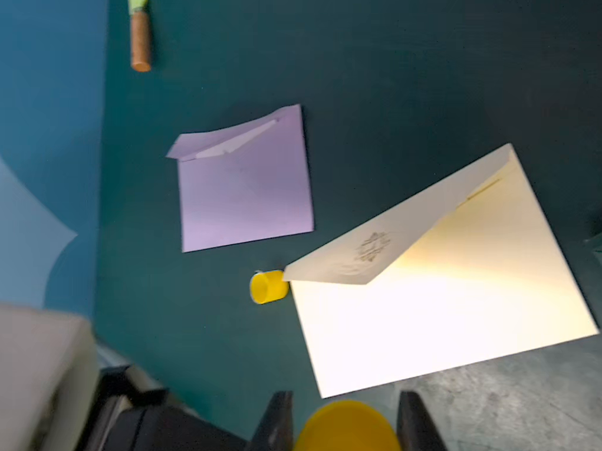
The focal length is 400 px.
1. Suppose the image is mirrored so that its top and bottom trade places. Is the cream envelope @ <440, 302> then on the right or left side?
Right
2. Scanning the photo bottom row first and moving up, which gets encountered later, the purple envelope @ <246, 187> or the cream envelope @ <440, 302>?
The purple envelope
3. If you spun the picture half a turn, which of the purple envelope @ <246, 187> or the cream envelope @ <440, 302> would sit lower in the frame?
The purple envelope
4. Sweeping the gripper from the image's right edge toward its left edge, which object does it meet first, the purple envelope @ <246, 187> or the cream envelope @ <440, 302>?
The cream envelope
